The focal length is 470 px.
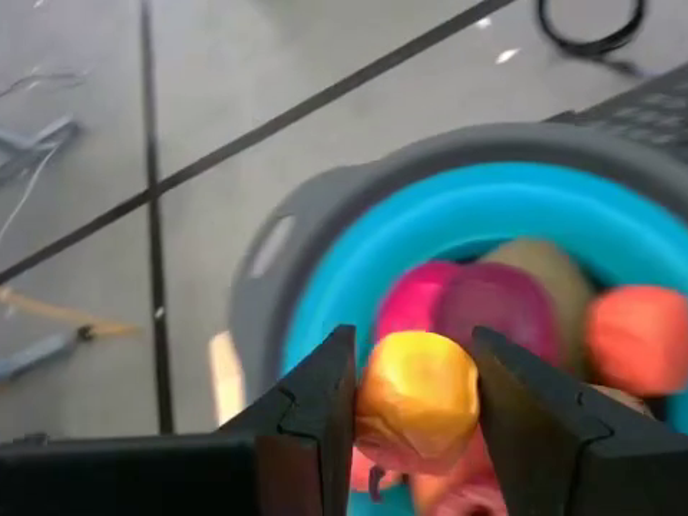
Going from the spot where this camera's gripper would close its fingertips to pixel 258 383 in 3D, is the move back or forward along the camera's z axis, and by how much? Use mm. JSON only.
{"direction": "forward", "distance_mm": 94}

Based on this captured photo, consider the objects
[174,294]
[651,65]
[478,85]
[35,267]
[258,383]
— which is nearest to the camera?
[258,383]

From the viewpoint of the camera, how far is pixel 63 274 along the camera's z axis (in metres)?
2.03

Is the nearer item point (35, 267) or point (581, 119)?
point (581, 119)

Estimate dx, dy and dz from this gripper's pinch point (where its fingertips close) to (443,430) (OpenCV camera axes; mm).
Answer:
(3, 13, -20)

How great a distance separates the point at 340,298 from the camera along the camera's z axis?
22.8 cm

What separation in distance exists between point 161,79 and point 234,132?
0.65m

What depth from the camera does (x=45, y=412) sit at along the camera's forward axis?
5.854 ft

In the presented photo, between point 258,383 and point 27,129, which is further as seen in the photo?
point 27,129

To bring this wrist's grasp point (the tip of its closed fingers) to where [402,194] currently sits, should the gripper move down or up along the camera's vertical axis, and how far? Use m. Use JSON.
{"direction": "up", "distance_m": 0.050}

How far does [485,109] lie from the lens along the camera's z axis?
139.8 cm

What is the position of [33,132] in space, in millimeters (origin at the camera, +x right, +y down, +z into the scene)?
(-1660, -672, 2578)

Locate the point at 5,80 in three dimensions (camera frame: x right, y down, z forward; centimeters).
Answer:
(-205.1, -107.4, 293.0)

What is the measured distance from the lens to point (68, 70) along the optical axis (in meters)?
2.65

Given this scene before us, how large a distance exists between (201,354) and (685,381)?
1.52 meters

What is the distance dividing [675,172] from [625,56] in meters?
1.40

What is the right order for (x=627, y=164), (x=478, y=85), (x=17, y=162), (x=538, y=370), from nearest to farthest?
(x=538, y=370) < (x=627, y=164) < (x=478, y=85) < (x=17, y=162)

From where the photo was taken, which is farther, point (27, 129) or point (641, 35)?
point (27, 129)

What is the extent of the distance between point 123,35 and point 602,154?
9.513ft

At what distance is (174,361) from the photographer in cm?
158.4

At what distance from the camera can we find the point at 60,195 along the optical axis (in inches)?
88.83

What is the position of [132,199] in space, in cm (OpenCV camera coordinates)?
(-88.8, -24.4, 201.0)

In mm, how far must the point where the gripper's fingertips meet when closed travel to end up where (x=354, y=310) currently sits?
124

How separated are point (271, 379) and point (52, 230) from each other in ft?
7.79

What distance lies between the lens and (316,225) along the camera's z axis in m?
0.21

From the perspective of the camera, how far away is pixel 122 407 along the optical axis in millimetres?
1616

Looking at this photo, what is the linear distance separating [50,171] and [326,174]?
102.77 inches
